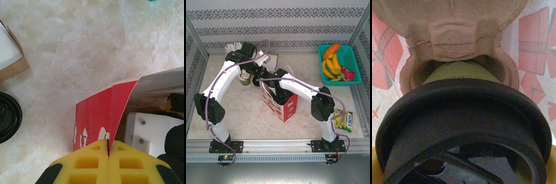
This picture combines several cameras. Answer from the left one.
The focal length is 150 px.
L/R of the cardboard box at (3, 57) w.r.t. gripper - left
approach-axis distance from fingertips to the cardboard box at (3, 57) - 18.2 cm
